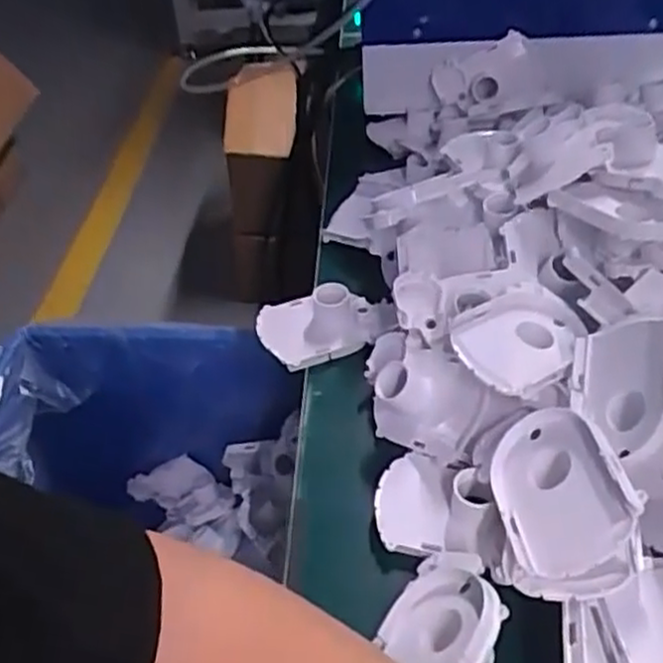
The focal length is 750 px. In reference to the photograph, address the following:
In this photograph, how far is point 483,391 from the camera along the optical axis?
1.415 feet

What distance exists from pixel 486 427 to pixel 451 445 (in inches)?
1.02

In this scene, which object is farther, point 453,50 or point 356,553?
point 453,50

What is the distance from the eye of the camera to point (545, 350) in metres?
0.452

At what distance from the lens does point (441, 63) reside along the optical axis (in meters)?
0.714

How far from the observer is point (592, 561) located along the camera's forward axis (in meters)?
0.345

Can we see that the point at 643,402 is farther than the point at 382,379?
No

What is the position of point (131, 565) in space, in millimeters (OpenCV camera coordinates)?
(-72, 84, 268)

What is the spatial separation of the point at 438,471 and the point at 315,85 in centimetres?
59.5

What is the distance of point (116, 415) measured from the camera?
81.7 centimetres

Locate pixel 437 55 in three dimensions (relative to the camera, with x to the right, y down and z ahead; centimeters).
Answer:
(10.1, -26.3, 70.8)

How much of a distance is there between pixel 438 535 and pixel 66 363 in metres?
0.522

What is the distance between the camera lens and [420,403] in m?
0.463

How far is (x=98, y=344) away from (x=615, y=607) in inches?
23.32

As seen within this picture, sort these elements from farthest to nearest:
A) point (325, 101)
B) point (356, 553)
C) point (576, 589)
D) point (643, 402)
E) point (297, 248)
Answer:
point (297, 248), point (325, 101), point (356, 553), point (643, 402), point (576, 589)

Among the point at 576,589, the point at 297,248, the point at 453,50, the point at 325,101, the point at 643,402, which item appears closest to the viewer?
the point at 576,589

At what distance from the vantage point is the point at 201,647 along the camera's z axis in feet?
0.947

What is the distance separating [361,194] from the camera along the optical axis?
65.0 centimetres

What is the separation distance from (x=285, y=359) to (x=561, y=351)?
0.619 ft

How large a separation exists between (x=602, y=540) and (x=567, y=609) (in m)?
0.036

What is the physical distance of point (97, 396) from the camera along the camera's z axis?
2.652 feet

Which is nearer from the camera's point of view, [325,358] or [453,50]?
[325,358]

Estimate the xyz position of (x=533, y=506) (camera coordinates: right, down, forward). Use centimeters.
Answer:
(10.3, 8.9, 38.0)
